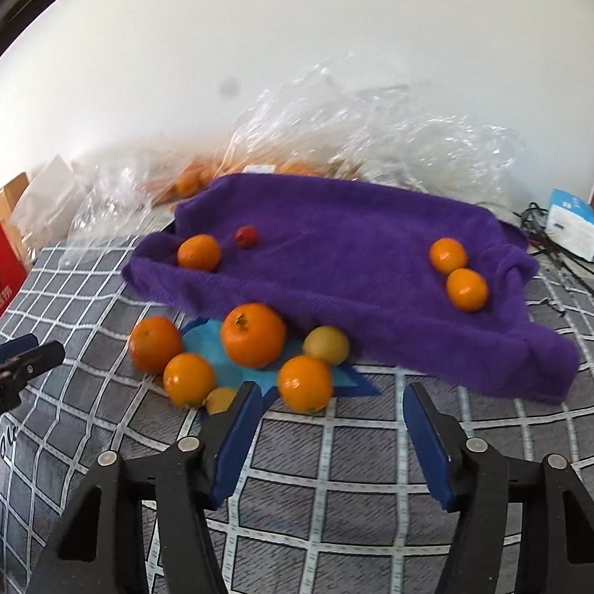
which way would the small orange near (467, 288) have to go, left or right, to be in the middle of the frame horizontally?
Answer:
Left
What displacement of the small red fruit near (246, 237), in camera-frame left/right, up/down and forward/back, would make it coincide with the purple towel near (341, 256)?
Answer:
8.8cm right, 2.0cm down and 0.2cm forward
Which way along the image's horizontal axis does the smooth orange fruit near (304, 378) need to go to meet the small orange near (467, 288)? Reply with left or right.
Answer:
Right
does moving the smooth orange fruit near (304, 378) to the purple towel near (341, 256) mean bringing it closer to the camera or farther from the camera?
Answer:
Farther
